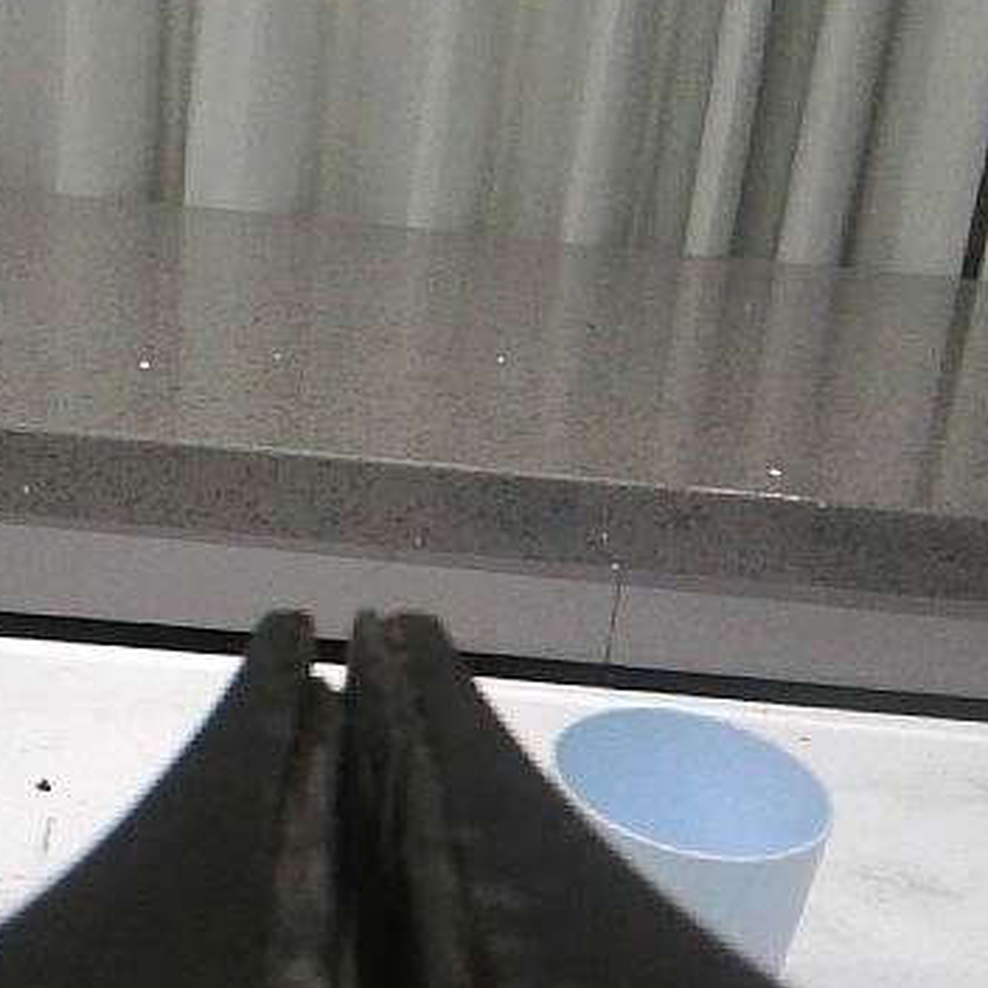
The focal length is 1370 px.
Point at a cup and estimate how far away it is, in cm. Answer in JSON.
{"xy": [694, 826], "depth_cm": 41.5}
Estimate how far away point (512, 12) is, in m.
1.142
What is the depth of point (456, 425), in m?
0.636
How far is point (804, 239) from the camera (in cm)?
118.2
